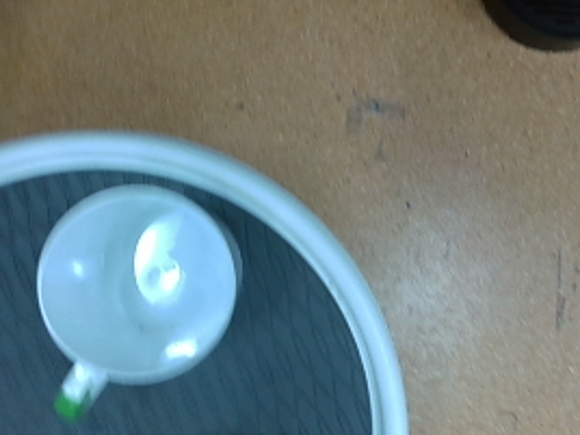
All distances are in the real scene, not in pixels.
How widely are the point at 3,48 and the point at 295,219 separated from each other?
317 mm

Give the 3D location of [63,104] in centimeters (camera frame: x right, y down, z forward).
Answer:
(-17.1, -8.5, 50.3)

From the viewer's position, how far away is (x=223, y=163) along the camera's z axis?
0.32 meters

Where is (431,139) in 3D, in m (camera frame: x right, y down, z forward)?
(0.108, -0.060, 0.507)

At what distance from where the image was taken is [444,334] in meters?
0.50

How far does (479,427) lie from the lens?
496mm

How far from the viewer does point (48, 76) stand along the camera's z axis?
504mm

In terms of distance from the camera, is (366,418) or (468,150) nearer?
(366,418)

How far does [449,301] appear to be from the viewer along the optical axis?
0.50m

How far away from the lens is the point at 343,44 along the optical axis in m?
0.51

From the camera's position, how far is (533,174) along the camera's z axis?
1.663 ft

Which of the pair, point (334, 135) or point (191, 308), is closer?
point (191, 308)

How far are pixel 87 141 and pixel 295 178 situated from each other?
8.33 inches

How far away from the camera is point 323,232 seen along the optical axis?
0.32m

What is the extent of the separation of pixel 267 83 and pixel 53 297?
29.8 centimetres

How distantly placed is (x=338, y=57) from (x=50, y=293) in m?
0.33

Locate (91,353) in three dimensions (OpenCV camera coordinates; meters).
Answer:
(-0.075, 0.052, 0.253)

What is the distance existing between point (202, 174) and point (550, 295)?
1.020 feet

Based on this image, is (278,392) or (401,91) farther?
(401,91)

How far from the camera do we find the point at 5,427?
32.2cm

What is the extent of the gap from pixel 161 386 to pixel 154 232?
0.250ft
